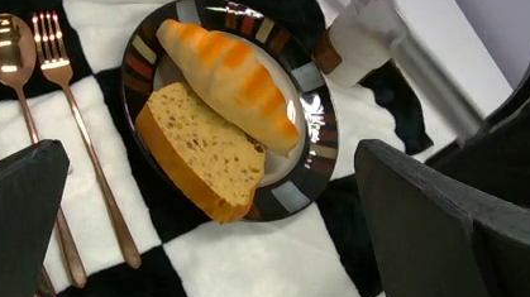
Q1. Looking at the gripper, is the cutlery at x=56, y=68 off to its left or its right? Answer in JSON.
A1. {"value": "left"}

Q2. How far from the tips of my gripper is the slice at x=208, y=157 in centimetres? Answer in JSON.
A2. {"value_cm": 23.1}

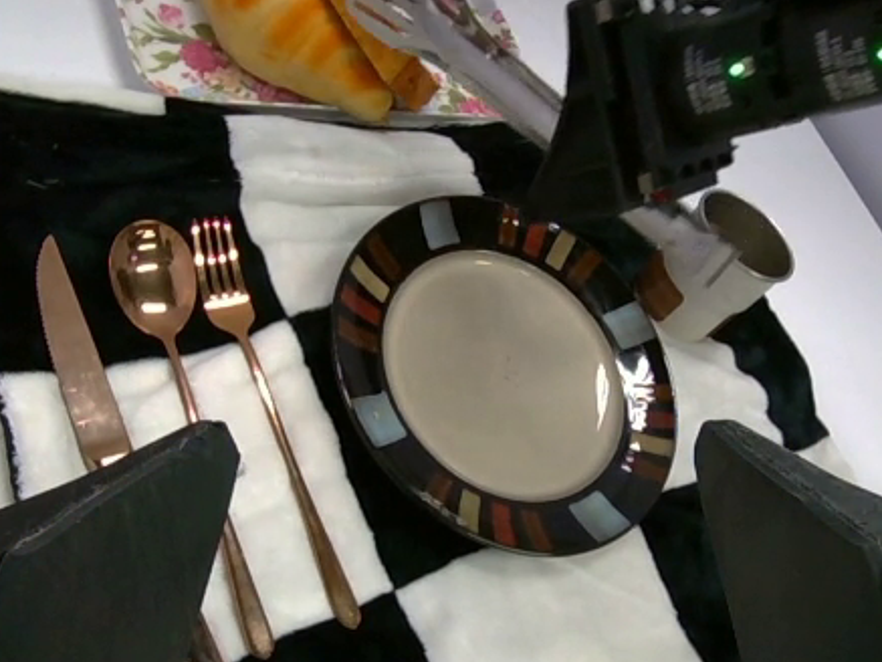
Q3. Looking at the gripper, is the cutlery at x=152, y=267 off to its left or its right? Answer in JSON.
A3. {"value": "left"}

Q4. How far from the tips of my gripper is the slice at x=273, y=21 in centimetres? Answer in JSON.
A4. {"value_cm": 39.2}

